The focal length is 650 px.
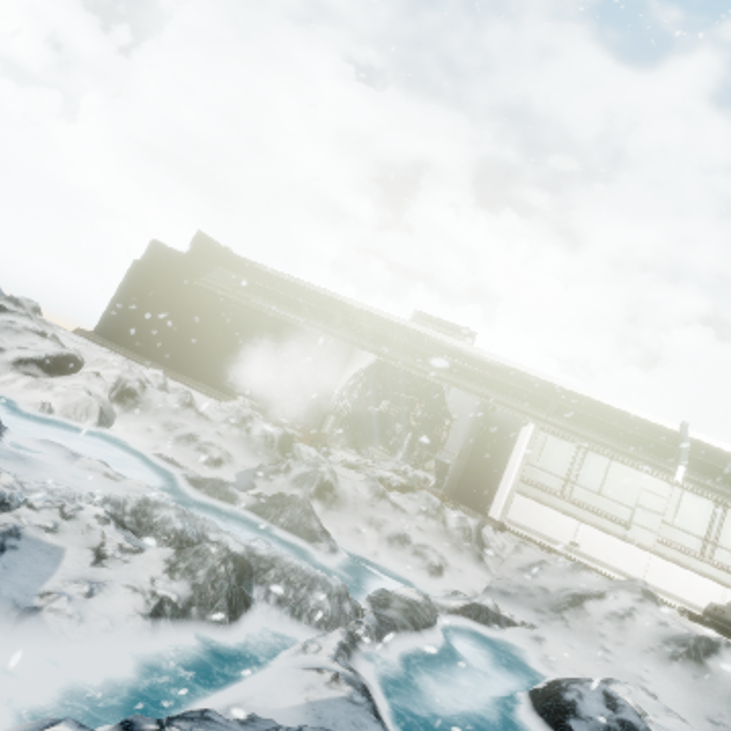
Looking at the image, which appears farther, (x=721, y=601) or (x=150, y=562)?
(x=721, y=601)

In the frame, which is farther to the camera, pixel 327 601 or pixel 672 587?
pixel 672 587

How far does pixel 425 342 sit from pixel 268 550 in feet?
44.5

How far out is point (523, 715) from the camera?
8109mm

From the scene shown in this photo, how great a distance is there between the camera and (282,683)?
21.0 ft

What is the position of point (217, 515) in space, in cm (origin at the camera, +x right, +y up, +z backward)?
(-236, -242, -1187)

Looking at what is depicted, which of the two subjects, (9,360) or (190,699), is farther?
(9,360)

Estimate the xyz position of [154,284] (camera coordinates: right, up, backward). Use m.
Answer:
(-6.70, 2.77, -22.30)

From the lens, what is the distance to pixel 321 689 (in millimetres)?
6328

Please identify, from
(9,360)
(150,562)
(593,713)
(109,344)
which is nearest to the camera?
(150,562)

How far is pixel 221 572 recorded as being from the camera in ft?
23.7

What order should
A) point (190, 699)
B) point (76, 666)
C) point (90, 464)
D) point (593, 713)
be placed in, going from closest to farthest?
point (76, 666) → point (190, 699) → point (593, 713) → point (90, 464)

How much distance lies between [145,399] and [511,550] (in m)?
9.15

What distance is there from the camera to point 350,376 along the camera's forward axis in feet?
62.4

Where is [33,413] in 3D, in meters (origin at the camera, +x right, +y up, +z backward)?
(-5.92, -0.75, -13.16)

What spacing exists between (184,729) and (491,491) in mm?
13829

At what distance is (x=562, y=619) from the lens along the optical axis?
12.2 meters

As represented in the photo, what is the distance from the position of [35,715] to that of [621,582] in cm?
1220

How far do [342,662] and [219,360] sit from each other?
14.7 m

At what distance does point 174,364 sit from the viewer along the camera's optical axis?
21.4m

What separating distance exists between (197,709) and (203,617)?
4.27 ft

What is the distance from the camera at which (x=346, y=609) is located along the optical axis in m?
8.34

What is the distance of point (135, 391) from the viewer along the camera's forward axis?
15.4 metres
